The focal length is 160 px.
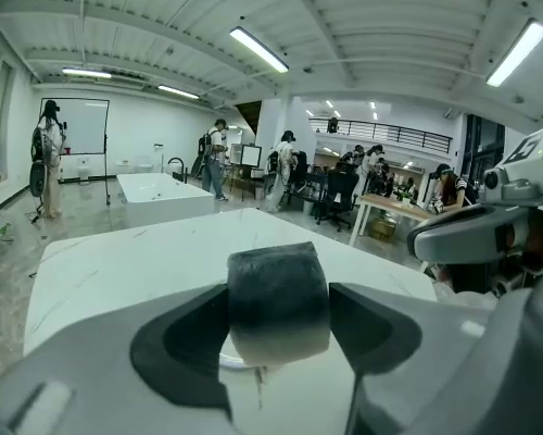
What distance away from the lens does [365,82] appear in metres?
2.231

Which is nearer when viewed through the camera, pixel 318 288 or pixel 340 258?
pixel 318 288

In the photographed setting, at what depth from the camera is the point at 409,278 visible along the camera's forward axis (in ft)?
1.151

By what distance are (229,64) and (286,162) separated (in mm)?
2331

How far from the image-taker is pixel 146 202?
1099 mm

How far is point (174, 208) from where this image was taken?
1313mm

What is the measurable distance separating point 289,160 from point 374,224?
1924mm

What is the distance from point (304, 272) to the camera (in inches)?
4.10

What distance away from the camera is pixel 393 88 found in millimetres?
1957

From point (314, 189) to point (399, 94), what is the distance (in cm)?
260.1

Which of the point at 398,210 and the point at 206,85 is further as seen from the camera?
the point at 206,85

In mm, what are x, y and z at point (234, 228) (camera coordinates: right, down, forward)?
(-119, 37, 515)

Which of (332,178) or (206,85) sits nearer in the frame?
(332,178)

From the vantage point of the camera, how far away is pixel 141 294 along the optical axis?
8.58 inches

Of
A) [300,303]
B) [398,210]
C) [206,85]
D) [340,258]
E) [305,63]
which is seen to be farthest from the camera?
[206,85]

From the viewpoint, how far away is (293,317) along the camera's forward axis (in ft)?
0.320

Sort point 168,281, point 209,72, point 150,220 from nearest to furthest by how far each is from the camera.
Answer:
point 168,281
point 150,220
point 209,72

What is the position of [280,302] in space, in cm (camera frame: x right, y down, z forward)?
(0.6, 5.5, 9.9)

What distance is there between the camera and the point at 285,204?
404.8 cm

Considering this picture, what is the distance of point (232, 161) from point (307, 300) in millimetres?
3999

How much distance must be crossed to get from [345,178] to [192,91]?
16.286 ft

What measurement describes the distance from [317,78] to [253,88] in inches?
74.92

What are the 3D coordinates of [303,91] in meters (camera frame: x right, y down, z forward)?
(0.715, -2.837, 3.050)
